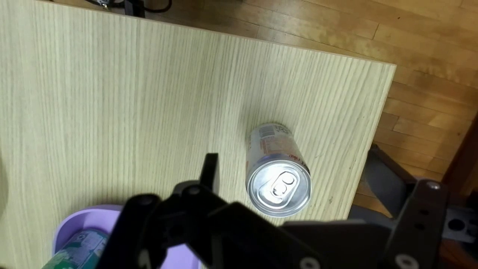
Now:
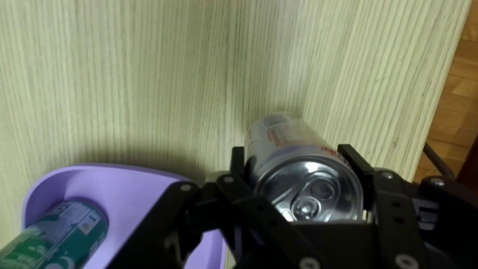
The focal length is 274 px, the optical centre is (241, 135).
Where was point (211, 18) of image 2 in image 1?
[198, 110]
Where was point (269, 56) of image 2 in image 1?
[239, 137]
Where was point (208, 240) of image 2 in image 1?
[189, 262]
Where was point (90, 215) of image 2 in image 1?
[102, 242]
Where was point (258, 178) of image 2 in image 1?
moved
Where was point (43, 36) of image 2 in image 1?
[78, 115]
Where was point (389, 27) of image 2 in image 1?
[324, 122]
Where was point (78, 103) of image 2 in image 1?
[99, 161]
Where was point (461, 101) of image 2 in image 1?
[436, 134]
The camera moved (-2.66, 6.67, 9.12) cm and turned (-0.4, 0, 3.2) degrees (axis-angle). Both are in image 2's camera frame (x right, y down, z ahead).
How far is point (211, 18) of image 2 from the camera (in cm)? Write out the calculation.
Match in image 1: (198, 110)
Lens distortion: small
Corrected for the turn = (198, 110) rotated by (0.4, 0, -3.2) degrees = (197, 111)
Shift in y = 111 − 18 = 93 px
Pixels from centre = 111 − 135 = -24 px
Depth = (focal length × move down − pixels from centre × move ahead) / shift = (274 × 6.67 − (-24) × 9.12) / 93 = (1827.58 − (-218.88)) / 93 = 2046.46 / 93 = 22.0 cm
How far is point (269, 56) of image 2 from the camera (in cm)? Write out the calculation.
Match in image 1: (239, 137)
Lens distortion: small
Corrected for the turn = (239, 137) rotated by (0.4, 0, -3.2) degrees = (239, 135)
Shift in y = 135 − 56 = 79 px
Pixels from centre = 135 − 135 = 0 px
Depth = (focal length × move down − pixels from centre × move ahead) / shift = (274 × 6.67 − 0 × 9.12) / 79 = (1827.58 − 0) / 79 = 1827.58 / 79 = 23.1 cm
